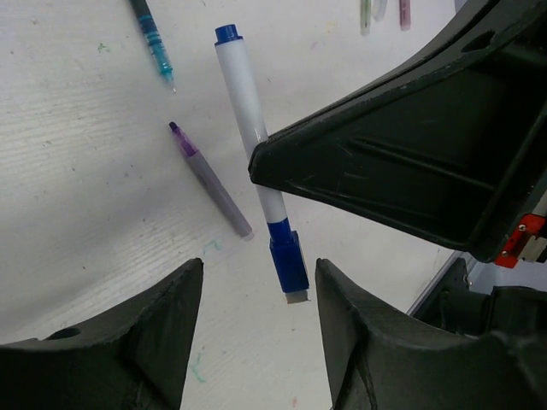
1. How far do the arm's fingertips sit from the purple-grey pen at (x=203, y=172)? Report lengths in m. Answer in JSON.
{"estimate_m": 0.112}
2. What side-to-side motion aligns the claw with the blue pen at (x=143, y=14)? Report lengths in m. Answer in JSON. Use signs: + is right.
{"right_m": -0.076}
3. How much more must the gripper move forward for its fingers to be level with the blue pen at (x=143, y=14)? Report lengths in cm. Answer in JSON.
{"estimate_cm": 14.8}
